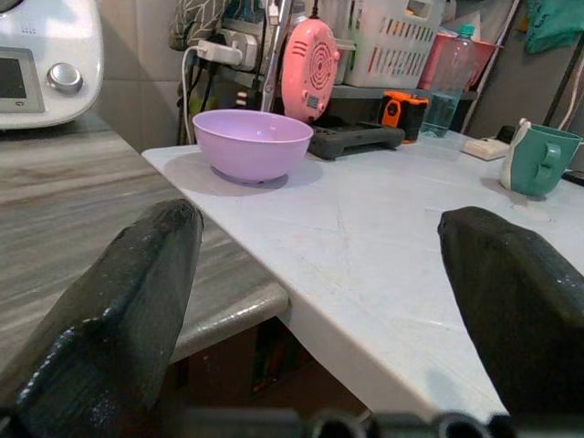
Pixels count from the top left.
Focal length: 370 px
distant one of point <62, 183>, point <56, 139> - point <56, 139>
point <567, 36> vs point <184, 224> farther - point <567, 36>
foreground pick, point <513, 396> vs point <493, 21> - point <513, 396>
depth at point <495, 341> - 7.5 centimetres
